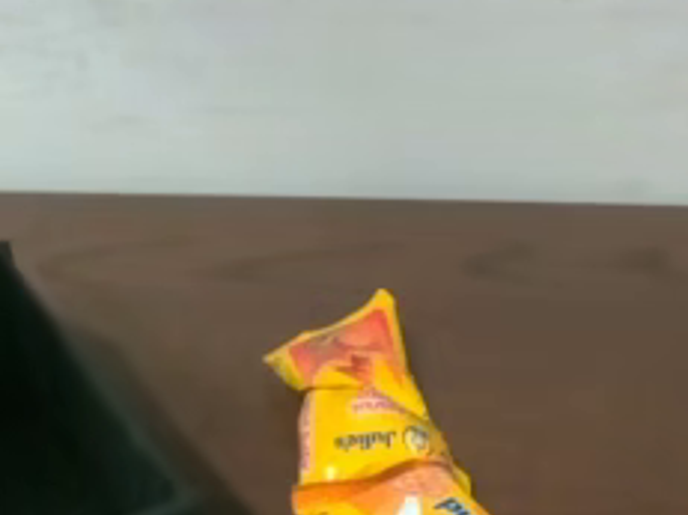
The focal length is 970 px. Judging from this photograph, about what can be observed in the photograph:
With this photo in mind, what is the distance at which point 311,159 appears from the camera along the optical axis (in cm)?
63.2

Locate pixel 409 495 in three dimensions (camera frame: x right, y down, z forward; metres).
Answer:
(0.021, 0.077, 0.308)

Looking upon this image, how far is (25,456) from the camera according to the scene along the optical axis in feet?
1.291

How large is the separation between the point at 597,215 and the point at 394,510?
343 mm

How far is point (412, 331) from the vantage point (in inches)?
18.78

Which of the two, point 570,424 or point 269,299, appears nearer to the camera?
point 570,424

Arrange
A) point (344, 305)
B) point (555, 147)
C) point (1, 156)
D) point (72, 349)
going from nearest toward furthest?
point (72, 349)
point (344, 305)
point (555, 147)
point (1, 156)

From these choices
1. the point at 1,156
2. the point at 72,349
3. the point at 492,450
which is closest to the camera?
the point at 72,349

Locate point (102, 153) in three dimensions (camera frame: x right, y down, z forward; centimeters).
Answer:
(-15.6, -6.7, 64.9)

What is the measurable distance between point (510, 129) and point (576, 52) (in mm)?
60

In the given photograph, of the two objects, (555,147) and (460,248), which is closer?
(460,248)

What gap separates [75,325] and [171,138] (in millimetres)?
184

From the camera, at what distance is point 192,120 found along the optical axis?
0.632 meters

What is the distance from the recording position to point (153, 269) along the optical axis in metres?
0.547

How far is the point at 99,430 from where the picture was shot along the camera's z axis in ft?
1.043

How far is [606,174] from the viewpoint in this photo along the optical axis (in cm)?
61.0

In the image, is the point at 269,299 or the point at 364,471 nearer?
the point at 364,471

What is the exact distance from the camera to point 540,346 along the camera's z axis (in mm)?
461

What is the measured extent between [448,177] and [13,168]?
0.947ft

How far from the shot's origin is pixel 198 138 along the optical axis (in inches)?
25.05

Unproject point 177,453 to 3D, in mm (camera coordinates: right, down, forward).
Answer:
(-68, 81, 396)

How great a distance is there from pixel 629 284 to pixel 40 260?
33.0 centimetres

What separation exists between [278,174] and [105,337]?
0.199 metres
